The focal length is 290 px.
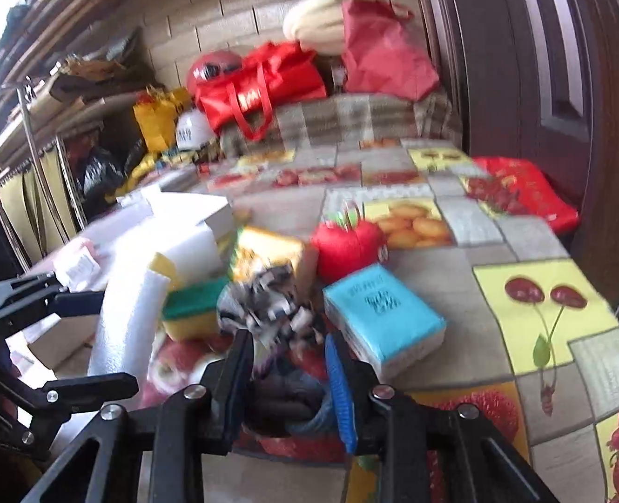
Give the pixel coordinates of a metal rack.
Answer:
(37, 158)

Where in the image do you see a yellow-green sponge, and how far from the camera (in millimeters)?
[192, 311], 201 millimeters

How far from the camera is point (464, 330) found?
18.0 centimetres

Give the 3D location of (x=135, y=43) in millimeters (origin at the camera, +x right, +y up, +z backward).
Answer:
(-813, 1031, -927)

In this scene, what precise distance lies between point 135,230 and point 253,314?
1.327 feet

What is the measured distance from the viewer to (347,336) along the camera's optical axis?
0.176m

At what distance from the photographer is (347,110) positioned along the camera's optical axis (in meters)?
0.746

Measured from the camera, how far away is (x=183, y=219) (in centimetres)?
43.3

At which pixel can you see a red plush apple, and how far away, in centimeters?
(351, 246), 22.4 centimeters

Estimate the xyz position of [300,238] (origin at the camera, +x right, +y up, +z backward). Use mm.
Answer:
(-10, 16, -335)

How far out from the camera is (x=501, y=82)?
1.867 ft

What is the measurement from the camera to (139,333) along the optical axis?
136mm

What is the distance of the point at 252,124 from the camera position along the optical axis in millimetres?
816

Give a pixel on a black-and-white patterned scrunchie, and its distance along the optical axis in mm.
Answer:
(269,307), 171 mm

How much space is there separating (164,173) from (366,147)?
733mm

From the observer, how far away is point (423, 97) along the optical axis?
25.22 inches

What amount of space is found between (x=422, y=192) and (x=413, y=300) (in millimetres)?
262

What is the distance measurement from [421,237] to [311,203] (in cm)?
17.8

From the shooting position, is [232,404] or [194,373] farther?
[194,373]

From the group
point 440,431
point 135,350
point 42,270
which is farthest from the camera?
point 42,270

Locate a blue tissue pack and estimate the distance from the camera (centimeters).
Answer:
(381, 316), 16.9 centimeters

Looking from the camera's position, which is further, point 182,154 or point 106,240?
point 182,154
